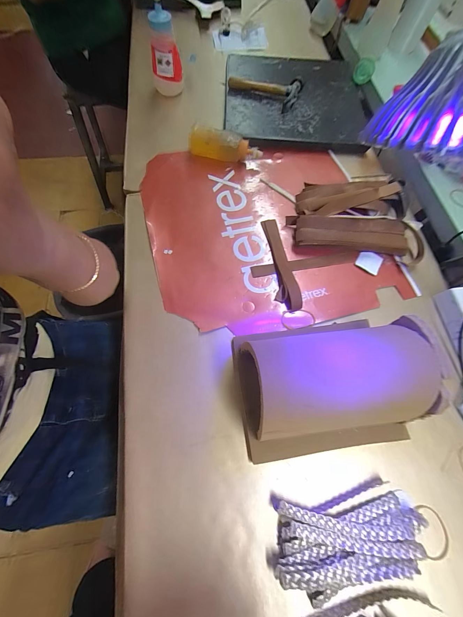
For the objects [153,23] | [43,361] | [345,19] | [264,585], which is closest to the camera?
[264,585]

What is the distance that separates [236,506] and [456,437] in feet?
0.99

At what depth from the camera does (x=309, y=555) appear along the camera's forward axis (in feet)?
0.95

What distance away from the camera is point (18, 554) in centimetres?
81.9

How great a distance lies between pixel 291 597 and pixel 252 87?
84.1 centimetres

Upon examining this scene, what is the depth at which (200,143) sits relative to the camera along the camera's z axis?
488mm

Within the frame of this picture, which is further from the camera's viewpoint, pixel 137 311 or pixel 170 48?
pixel 170 48

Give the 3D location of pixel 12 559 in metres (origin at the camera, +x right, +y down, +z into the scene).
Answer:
(-0.676, 0.775, 0.807)

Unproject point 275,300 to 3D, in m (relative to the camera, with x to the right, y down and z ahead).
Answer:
(0.068, -0.013, 0.407)

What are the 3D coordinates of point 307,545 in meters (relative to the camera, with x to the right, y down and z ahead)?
(0.084, 0.261, 0.292)

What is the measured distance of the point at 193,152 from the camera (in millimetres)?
512

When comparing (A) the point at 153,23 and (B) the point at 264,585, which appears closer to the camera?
(B) the point at 264,585

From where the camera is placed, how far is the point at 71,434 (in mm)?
387

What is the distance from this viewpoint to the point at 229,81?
58.2 cm

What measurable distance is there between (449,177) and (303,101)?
33.2 cm

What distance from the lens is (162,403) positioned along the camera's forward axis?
34.9 centimetres

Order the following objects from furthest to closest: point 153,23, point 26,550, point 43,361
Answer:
1. point 26,550
2. point 153,23
3. point 43,361

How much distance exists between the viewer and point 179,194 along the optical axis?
1.564ft

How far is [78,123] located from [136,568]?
51.80 inches

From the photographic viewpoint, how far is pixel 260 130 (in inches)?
20.04

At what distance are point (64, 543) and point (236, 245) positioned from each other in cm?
111.0

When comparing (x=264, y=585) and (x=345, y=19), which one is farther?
(x=345, y=19)

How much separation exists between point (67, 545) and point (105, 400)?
2.596ft
